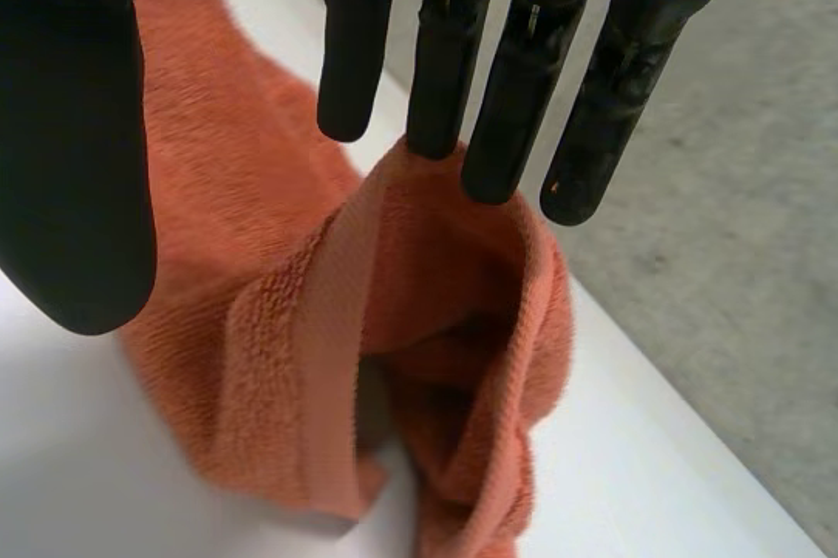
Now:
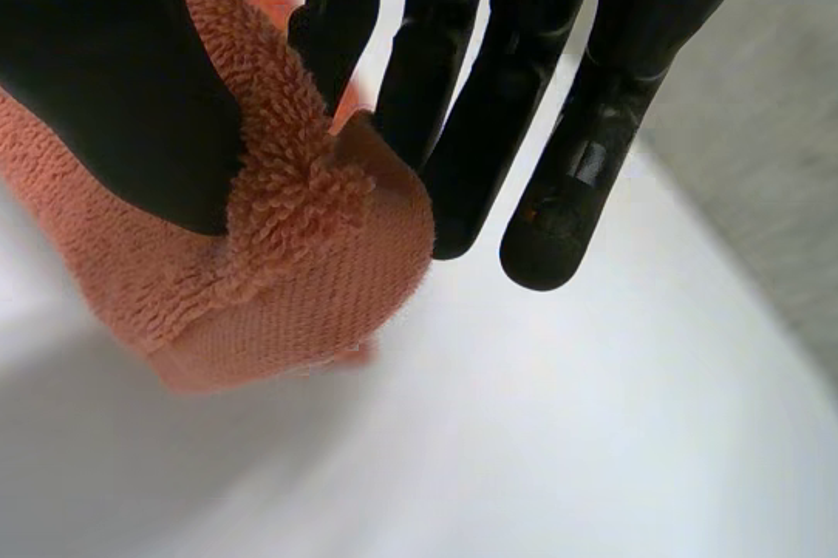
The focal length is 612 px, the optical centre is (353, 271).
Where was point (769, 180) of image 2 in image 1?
[808, 417]
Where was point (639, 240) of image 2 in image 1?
[707, 482]
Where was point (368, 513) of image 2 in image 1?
out of view
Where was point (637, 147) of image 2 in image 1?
[666, 380]
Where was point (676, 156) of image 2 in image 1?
[707, 390]
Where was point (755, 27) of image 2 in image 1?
[768, 271]
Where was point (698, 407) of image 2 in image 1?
out of view
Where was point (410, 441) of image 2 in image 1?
out of view
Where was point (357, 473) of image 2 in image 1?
out of view
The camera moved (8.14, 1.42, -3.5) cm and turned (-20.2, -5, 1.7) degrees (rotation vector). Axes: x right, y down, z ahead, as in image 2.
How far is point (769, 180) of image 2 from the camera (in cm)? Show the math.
In image 1: (808, 417)
Lens distortion: small
Corrected for the turn = (808, 417) rotated by (20.2, 5, -1.7) degrees = (889, 186)
Disparity in x = 889 - 769 = 120 px
Pixels from centre = 889 - 353 = 536 px
Depth = (focal length × move right - pixels from centre × move ahead) / disparity = (612 × 8.14 - 536 × (-3.5)) / 120 = (4981.68 - (-1876)) / 120 = 6857.68 / 120 = 57.1 cm
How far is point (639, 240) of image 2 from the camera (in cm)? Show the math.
In image 1: (707, 482)
Lens distortion: small
Corrected for the turn = (707, 482) rotated by (20.2, 5, -1.7) degrees = (764, 252)
Disparity in x = 764 - 639 = 125 px
Pixels from centre = 764 - 353 = 411 px
Depth = (focal length × move right - pixels from centre × move ahead) / disparity = (612 × 8.14 - 411 × (-3.5)) / 125 = (4981.68 - (-1438.5)) / 125 = 6420.18 / 125 = 51.4 cm
